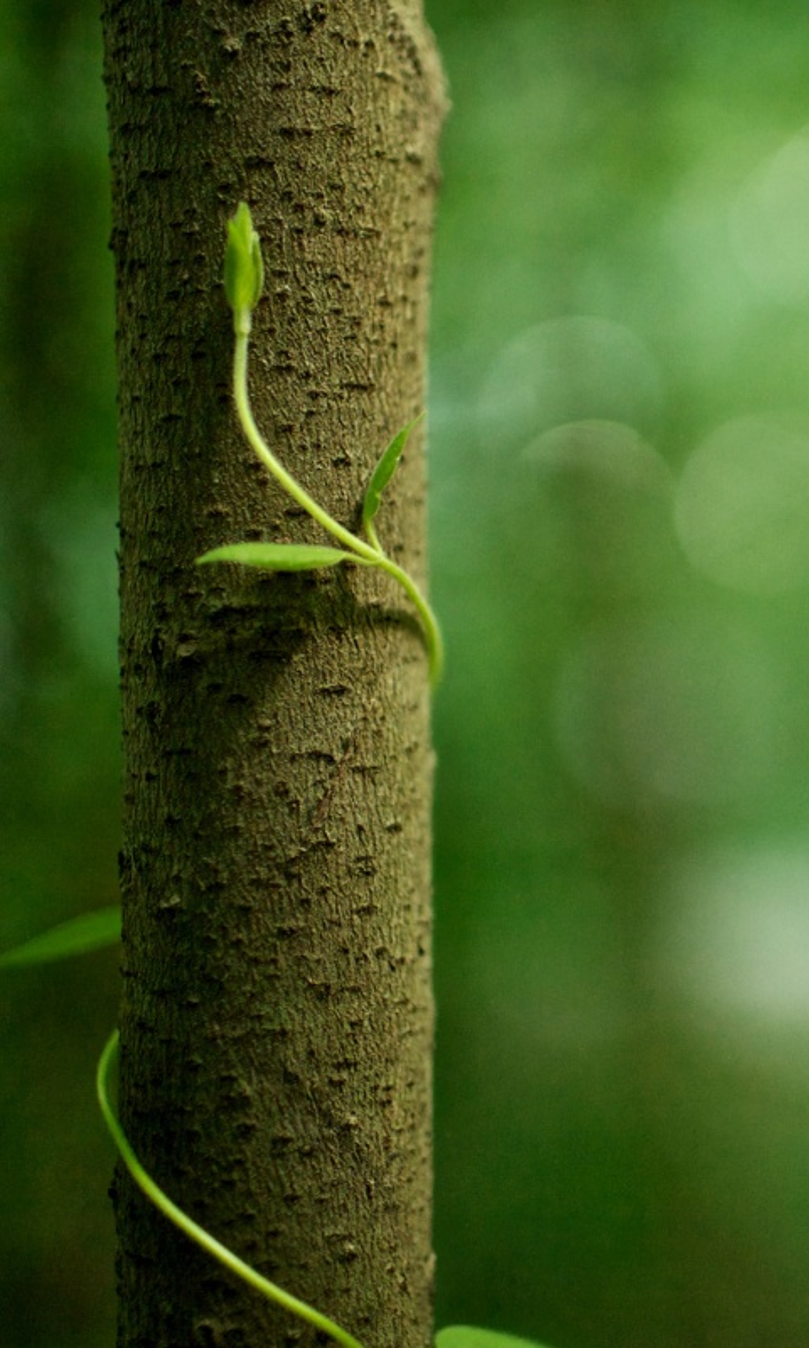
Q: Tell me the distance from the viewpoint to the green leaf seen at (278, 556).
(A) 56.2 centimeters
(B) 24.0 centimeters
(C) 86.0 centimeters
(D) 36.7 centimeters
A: (B)
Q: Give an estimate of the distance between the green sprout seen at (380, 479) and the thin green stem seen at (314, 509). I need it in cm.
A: 1.9 centimeters
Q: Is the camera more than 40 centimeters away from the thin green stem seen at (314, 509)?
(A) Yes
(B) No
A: (B)
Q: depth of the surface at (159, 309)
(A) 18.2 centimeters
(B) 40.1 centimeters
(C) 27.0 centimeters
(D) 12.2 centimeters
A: (C)
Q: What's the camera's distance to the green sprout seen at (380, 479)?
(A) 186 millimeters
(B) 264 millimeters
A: (B)
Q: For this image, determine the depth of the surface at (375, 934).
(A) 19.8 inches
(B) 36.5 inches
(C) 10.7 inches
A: (C)
